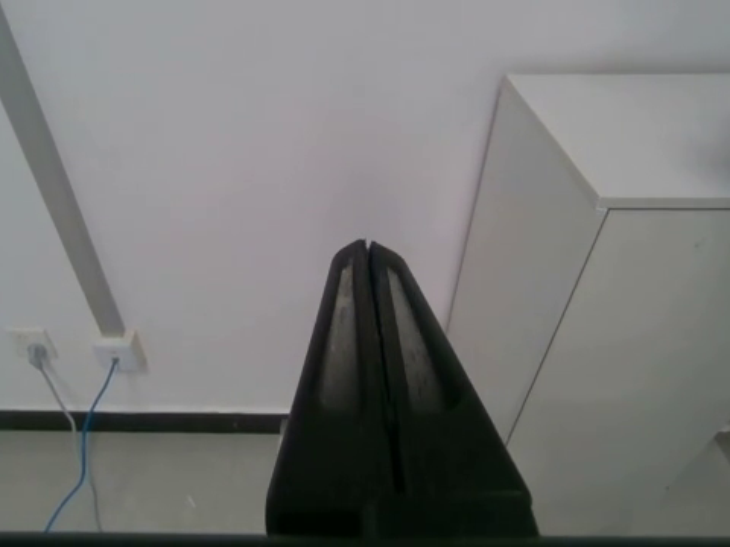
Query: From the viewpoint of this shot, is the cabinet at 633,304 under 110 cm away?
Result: yes
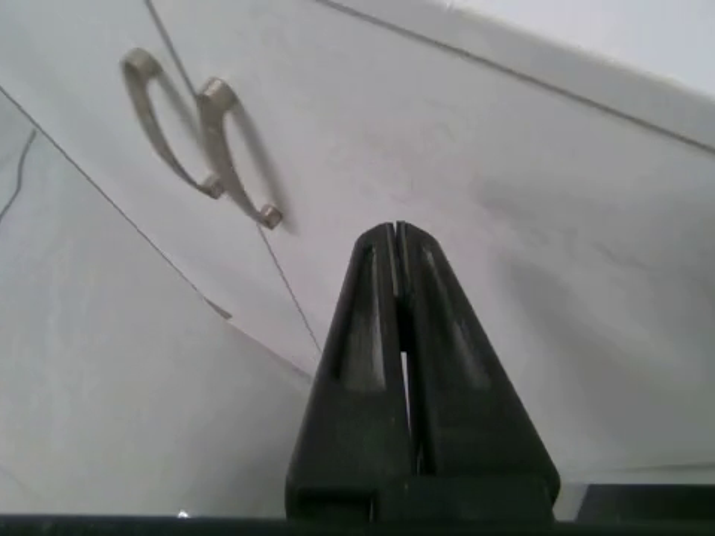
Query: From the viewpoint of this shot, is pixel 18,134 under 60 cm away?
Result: no
